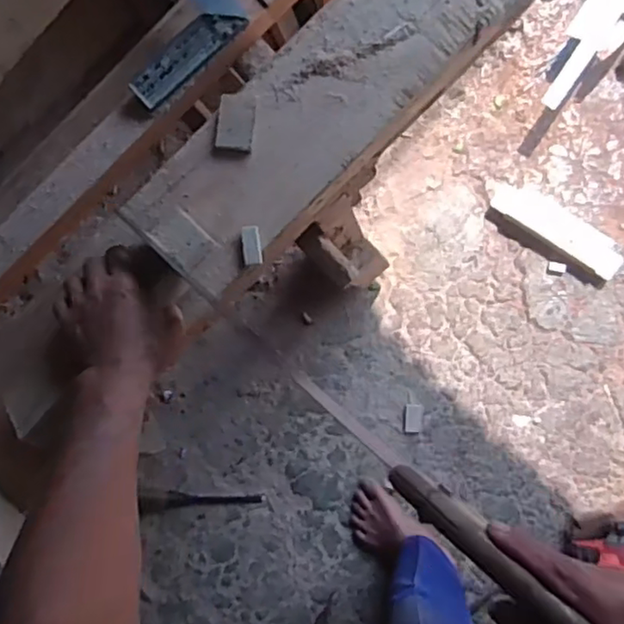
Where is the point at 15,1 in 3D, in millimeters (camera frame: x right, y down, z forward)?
(-339, -357, 750)

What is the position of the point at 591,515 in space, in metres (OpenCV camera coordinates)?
(0.541, 0.392, 1.199)

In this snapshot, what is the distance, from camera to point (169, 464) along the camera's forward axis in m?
1.310

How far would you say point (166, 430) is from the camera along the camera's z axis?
131.6cm

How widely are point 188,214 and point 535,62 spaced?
3.285ft

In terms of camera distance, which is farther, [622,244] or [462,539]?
[622,244]

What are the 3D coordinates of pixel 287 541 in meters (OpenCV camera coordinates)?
(-0.048, 0.463, 1.281)

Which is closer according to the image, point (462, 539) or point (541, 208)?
point (462, 539)

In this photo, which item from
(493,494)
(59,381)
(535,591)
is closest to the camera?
(535,591)

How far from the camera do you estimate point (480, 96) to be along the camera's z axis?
4.320ft

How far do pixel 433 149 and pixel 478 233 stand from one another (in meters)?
0.199

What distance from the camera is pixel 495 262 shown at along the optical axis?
128.2 centimetres

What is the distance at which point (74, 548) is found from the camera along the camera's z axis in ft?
1.335

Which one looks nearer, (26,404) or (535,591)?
(535,591)

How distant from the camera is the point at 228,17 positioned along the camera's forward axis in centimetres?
72.6

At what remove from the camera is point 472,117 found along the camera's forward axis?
51.70 inches

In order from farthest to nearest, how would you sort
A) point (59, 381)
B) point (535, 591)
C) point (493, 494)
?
point (493, 494)
point (59, 381)
point (535, 591)

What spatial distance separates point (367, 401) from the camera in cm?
129.0

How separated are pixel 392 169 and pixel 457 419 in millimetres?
529

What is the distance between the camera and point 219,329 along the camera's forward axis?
131.1 cm

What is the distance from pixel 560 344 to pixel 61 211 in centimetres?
95.7

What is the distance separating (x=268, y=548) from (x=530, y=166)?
0.948m

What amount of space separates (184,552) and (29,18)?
98.6cm
